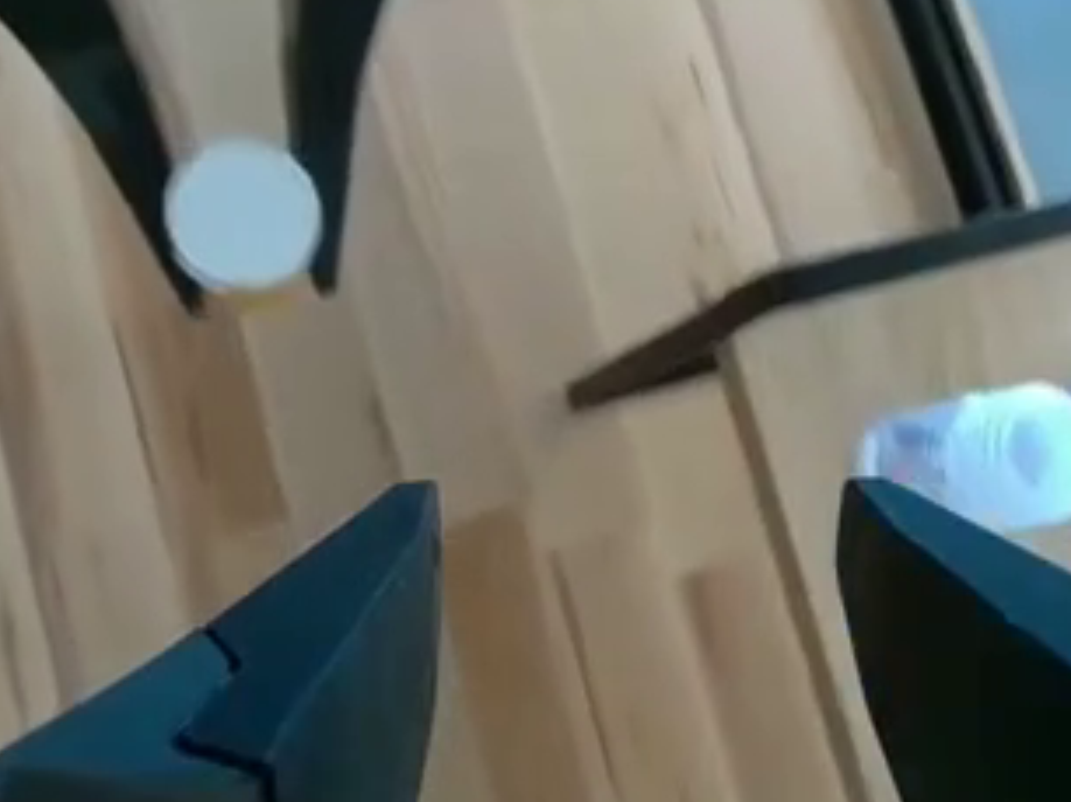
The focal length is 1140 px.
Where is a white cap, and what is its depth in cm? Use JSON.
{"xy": [243, 215], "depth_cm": 18.9}
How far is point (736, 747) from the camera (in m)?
0.439
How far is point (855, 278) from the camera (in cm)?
28.9
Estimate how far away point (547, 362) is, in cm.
45.0
